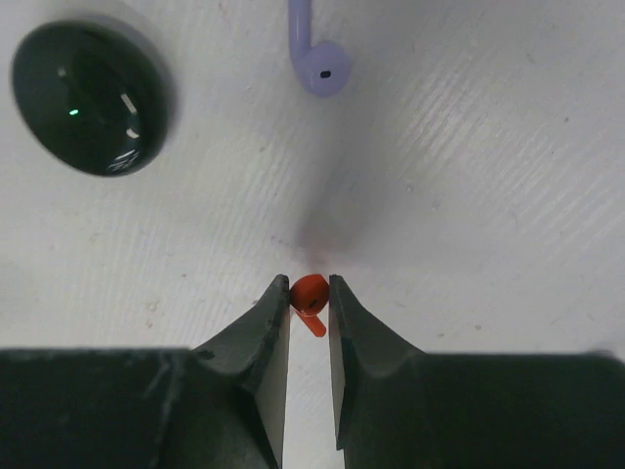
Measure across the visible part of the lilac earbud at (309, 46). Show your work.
Physical size ~ 2.6 cm
Edge pixels: (289, 17), (338, 90)
Size in the image = sqrt((338 - 289)**2 + (90 - 17)**2) = 88 px
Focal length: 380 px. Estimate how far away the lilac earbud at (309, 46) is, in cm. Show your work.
Distance from the camera = focal length * physical size / size in the image = 380 * 2.6 / 88 = 11.2 cm
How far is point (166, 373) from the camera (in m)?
0.03
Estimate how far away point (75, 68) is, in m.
0.11
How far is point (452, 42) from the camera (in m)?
0.11
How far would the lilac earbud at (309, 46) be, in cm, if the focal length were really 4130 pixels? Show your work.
Distance from the camera = focal length * physical size / size in the image = 4130 * 2.6 / 88 = 122.0 cm
